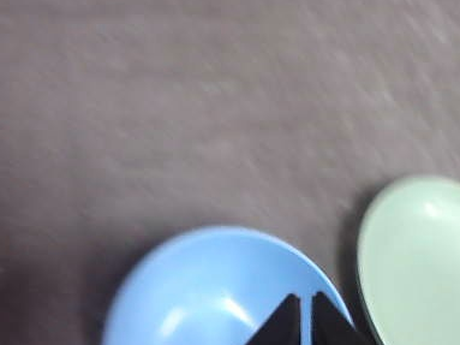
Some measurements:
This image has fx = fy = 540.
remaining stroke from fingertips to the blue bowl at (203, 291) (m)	0.183
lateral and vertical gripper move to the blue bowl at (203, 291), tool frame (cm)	6.4 to the left, then 11.0 down
